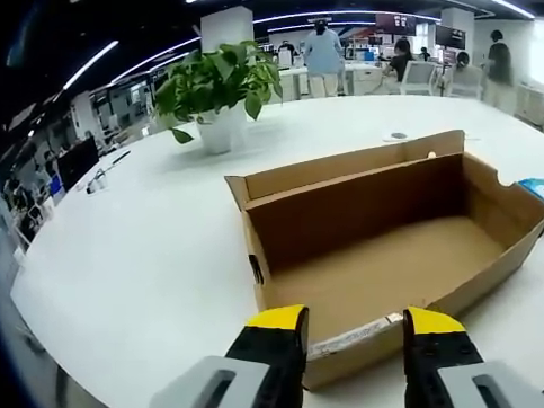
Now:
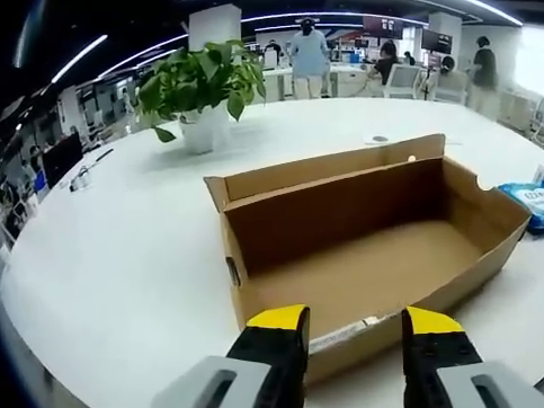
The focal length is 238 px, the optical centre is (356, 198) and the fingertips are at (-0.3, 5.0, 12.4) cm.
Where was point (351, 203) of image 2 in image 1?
[372, 200]
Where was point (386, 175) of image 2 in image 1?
[406, 171]
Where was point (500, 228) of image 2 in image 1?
[521, 224]
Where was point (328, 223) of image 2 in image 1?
[348, 221]
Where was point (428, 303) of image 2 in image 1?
[450, 300]
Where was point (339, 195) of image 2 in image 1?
[358, 192]
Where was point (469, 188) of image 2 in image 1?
[489, 184]
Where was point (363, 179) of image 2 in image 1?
[382, 176]
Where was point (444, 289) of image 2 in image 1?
[467, 285]
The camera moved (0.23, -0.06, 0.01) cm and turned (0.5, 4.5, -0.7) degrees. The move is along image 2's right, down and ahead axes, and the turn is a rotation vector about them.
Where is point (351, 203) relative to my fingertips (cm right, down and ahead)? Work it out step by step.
Match in image 1: (372, 200)
Lens distortion: small
Without the rotation = (372, 200) rotated by (-0.5, -4.5, 0.7) degrees = (353, 202)
Parallax in x = 353 − 351 = 2 px, too small to triangulate
Estimated depth ≈ 27.9 cm
Right of the camera = (x − centre x) × depth ÷ focal length = (351 − 356) × 27.9 ÷ 238 = -0.6 cm
Down from the camera = (y − centre y) × depth ÷ focal length = (203 − 198) × 27.9 ÷ 238 = 0.6 cm
From the fingertips = (right, down, depth) − fingertips = (-0.6, 0.6, 27.9) − (-0.3, 5.0, 12.4) = (-0.3, -4.4, 15.5) cm
Would closing now pinch that exact spot? no
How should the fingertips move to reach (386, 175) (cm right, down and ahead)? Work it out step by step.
Match in image 1: (406, 171)
Lens distortion: small
Without the rotation = (406, 171) rotated by (-0.5, -4.5, 0.7) degrees = (387, 174)
Parallax in x = 387 − 386 = 1 px, too small to triangulate
Estimated depth ≈ 28.6 cm
Right of the camera = (x − centre x) × depth ÷ focal length = (386 − 356) × 28.6 ÷ 238 = 3.6 cm
Down from the camera = (y − centre y) × depth ÷ focal length = (175 − 198) × 28.6 ÷ 238 = -2.8 cm
From the fingertips = (right, down, depth) − fingertips = (3.6, -2.8, 28.6) − (-0.3, 5.0, 12.4) = (3.9, -7.8, 16.2) cm
Would closing now pinch that exact spot? no
